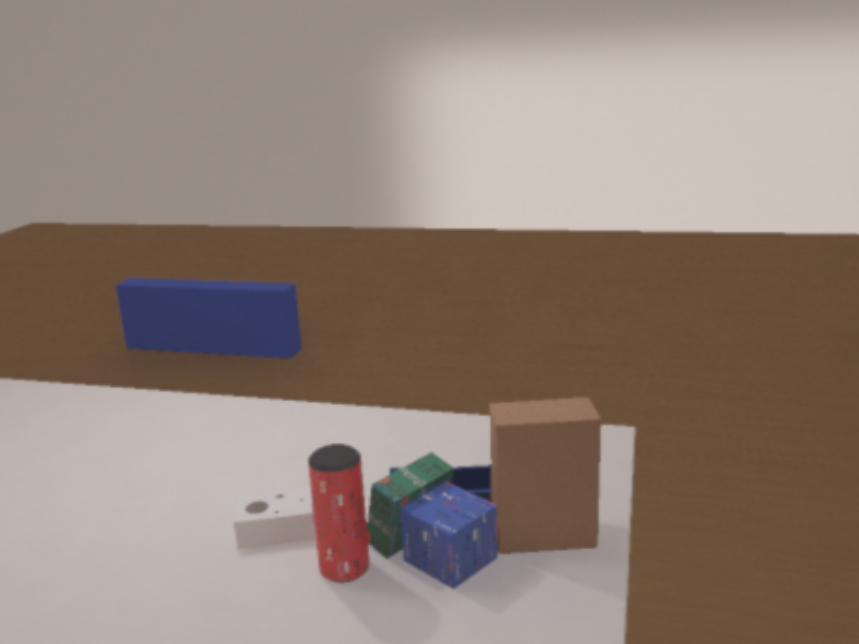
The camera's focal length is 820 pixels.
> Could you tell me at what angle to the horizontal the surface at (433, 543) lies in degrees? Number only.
90
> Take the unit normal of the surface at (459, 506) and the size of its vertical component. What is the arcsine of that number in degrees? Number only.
90
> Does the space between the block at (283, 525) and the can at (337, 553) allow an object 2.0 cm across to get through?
yes
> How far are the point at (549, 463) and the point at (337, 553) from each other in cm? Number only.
23.0
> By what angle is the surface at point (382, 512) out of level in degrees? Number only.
89
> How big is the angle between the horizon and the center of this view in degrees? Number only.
20
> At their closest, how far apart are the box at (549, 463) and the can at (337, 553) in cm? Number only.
13.5
